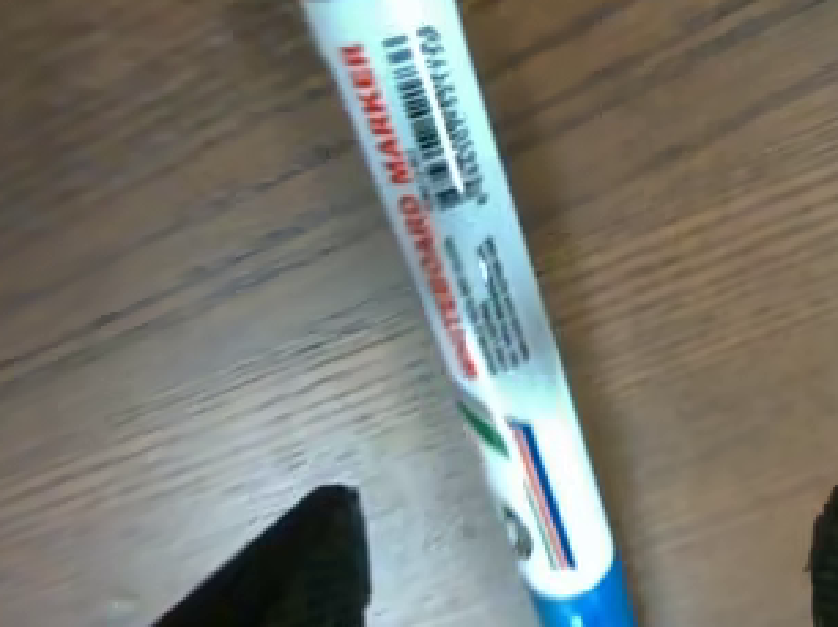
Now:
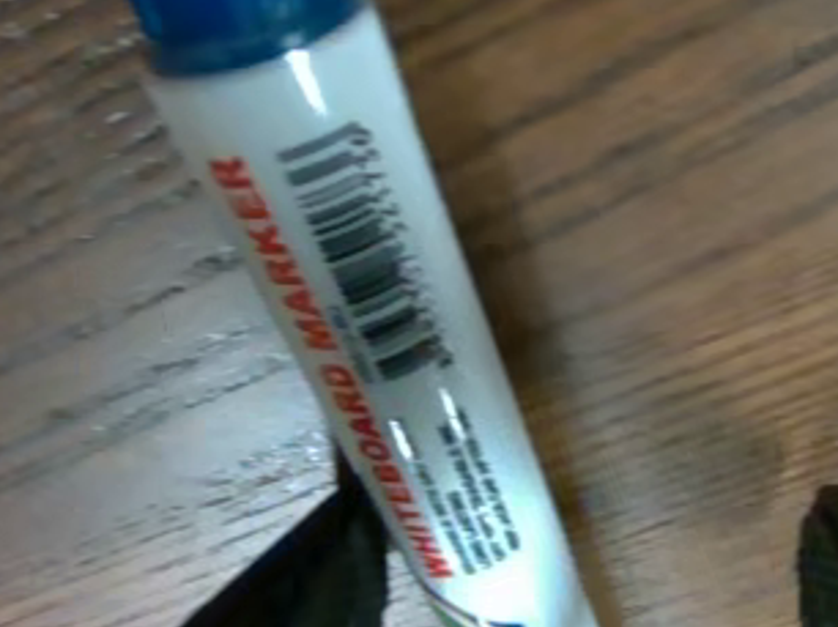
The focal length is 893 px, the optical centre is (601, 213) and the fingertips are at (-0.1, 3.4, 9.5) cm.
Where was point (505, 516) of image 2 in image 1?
[519, 330]
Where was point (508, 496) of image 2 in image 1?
[521, 315]
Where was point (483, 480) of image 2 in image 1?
[504, 298]
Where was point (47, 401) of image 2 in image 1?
[194, 259]
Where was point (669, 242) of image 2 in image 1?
[637, 143]
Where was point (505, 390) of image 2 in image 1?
[521, 245]
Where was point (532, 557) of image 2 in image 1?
[537, 369]
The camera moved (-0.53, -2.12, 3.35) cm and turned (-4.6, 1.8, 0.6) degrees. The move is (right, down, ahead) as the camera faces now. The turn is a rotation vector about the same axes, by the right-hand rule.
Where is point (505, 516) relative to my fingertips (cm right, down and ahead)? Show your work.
In image 1: (519, 330)
Lens distortion: small
Without the rotation = (519, 330) rotated by (4.6, -1.8, -0.6) degrees = (492, 259)
Parallax in y = 259 - 516 = -257 px
Pixels from centre = 259 - 213 = 46 px
Depth = (focal length * move down - pixels from centre * move ahead) / parallax = (893 * (-2.12) - 46 * 3.35) / (-257) = (-1893.16 - 154.1) / (-257) = -2047.26 / (-257) = 8.0 cm
Right of the camera = (x - centre x) * depth / focal length = (505 - 601) * 8.0 / 893 = -0.9 cm
Down from the camera = (y - centre y) * depth / focal length = (516 - 213) * 8.0 / 893 = 2.7 cm
From the fingertips = (right, down, depth) - fingertips = (-0.9, 2.7, 8.0) - (-0.1, 3.4, 9.5) = (-0.8, -0.7, -1.5) cm
Would closing now pinch that exact spot? maybe
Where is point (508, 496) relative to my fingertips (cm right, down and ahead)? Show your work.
In image 1: (521, 315)
Lens distortion: small
Without the rotation = (521, 315) rotated by (4.6, -1.8, -0.6) degrees = (494, 244)
Parallax in y = 244 - 496 = -252 px
Pixels from centre = 244 - 213 = 31 px
Depth = (focal length * move down - pixels from centre * move ahead) / parallax = (893 * (-2.12) - 31 * 3.35) / (-252) = (-1893.16 - 103.85) / (-252) = -1997.01 / (-252) = 7.9 cm
Right of the camera = (x - centre x) * depth / focal length = (508 - 601) * 7.9 / 893 = -0.8 cm
Down from the camera = (y - centre y) * depth / focal length = (496 - 213) * 7.9 / 893 = 2.5 cm
From the fingertips = (right, down, depth) - fingertips = (-0.8, 2.5, 7.9) - (-0.1, 3.4, 9.5) = (-0.7, -0.9, -1.6) cm
Would closing now pinch that exact spot? maybe
